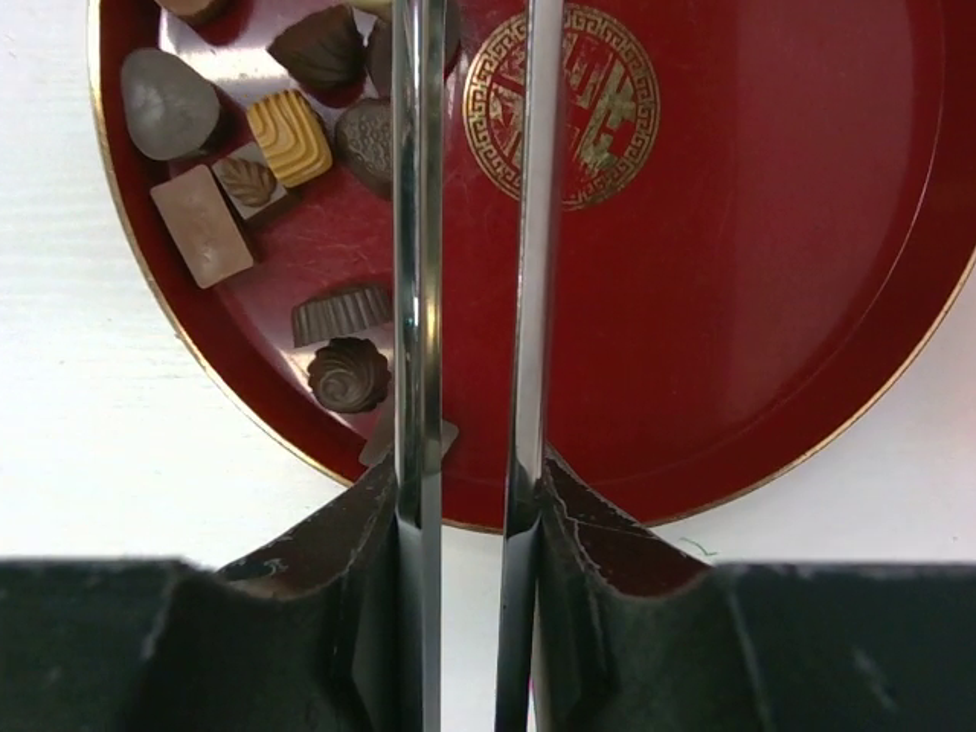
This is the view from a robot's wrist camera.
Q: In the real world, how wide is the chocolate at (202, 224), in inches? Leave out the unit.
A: 0.8
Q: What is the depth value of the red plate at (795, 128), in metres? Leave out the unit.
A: 0.238
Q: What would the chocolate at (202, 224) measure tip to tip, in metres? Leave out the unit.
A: 0.036
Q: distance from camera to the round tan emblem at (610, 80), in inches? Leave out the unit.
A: 9.1
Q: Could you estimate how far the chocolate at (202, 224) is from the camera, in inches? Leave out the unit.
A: 8.6
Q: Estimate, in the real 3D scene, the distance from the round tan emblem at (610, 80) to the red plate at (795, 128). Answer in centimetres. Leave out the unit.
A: 7.0
